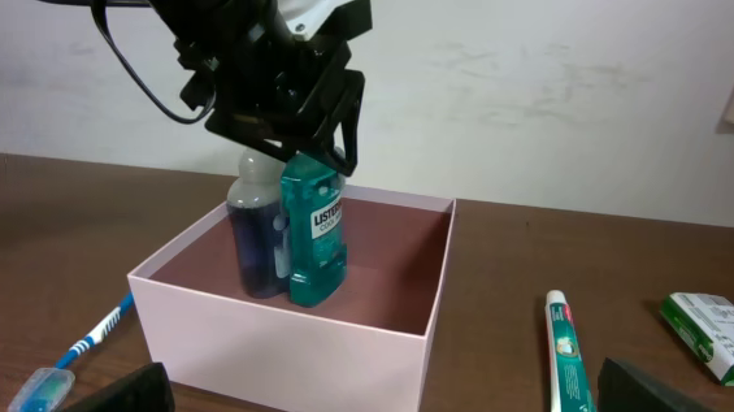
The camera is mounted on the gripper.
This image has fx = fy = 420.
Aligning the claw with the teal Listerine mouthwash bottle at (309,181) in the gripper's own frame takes 0.05m left and 0.03m down.
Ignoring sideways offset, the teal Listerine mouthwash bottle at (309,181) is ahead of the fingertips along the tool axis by 0.24m.
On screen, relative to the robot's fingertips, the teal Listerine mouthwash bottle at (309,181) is higher.
